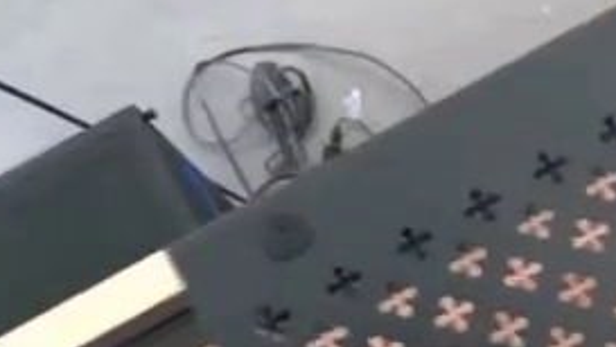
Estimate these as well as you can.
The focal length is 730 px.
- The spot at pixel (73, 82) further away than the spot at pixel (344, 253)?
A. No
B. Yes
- B.
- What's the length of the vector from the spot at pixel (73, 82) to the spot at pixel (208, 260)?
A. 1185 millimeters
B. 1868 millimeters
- A.
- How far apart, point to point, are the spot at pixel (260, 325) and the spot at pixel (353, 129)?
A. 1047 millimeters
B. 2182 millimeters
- A.
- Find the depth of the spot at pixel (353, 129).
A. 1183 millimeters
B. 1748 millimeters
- A.
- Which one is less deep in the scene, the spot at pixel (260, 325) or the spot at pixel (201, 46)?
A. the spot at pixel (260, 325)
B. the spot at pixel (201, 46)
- A.
